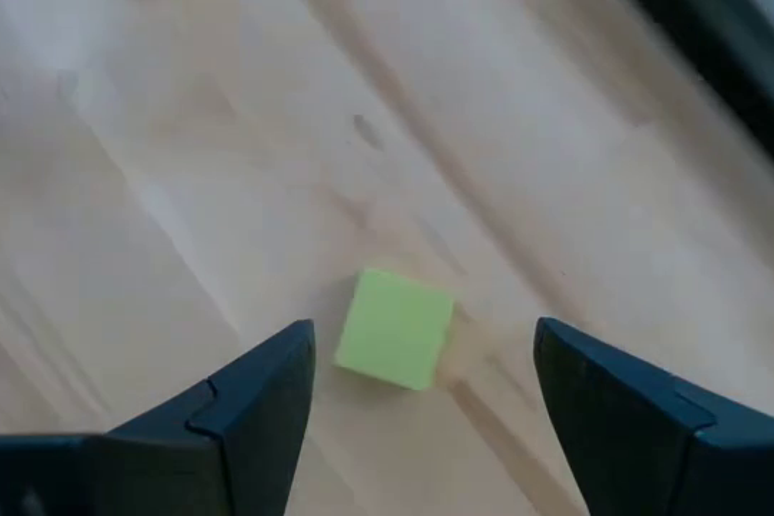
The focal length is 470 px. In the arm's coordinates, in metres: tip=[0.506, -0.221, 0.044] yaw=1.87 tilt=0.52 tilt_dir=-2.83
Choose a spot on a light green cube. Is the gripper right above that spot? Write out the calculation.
Light green cube: pixel (396, 328)
Spot straight below the gripper: (422, 337)
Gap right in the picture ≈ -0.008 m
Gap up in the picture ≈ 0.002 m
Picture right, in the arm's axes = (cos(yaw), sin(yaw)) = (cos(1.87), sin(1.87)) = (-0.295, 0.956)
Picture up, in the arm's axes = (-sin(yaw), cos(yaw)) = (-0.956, -0.295)
Move = gap right × picture right + gap up × picture up = -0.008 × (-0.295, 0.956) + 0.002 × (-0.956, -0.295) = (0.000, -0.008) m
Goal = tip + move = (0.506, -0.221) + (0.000, -0.008) = (0.506, -0.229) m
Distance to move = √(0.000² + (-0.008)²) = 0.008 m
Lined up (within 0.02 m)? 0.008 < 0.02, so yes
